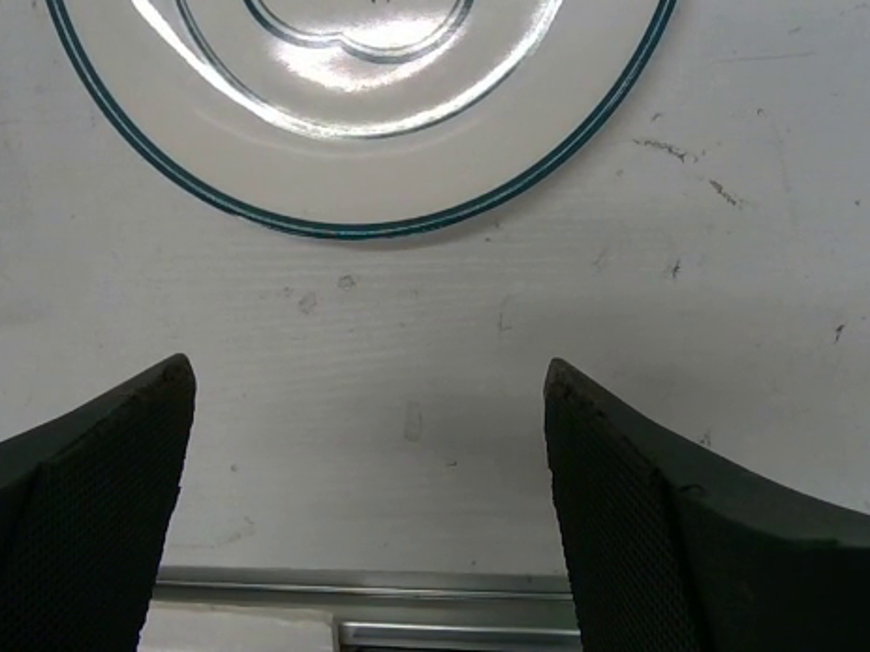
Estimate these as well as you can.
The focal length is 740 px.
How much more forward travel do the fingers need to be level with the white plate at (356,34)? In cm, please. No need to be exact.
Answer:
11 cm more.
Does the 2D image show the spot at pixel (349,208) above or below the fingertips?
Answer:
The spot at pixel (349,208) appears above the fingertips in the 2D image.
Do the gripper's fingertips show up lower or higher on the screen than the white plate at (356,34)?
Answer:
The gripper's fingertips are lower in the 2D image.
